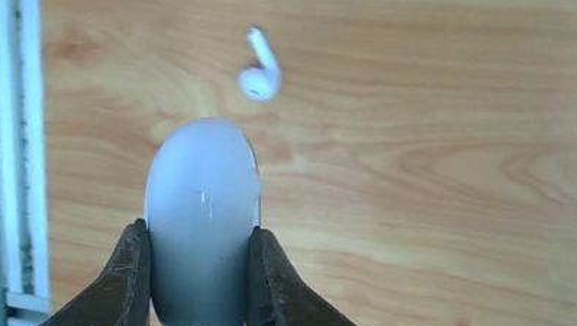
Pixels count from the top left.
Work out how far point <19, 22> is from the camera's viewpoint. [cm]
31.8
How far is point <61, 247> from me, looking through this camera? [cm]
32.8
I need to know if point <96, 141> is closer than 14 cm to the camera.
no
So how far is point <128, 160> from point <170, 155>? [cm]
18.2
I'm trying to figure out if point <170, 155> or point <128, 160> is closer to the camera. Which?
point <170, 155>
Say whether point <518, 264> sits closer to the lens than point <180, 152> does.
no
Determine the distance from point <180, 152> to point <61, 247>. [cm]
22.3
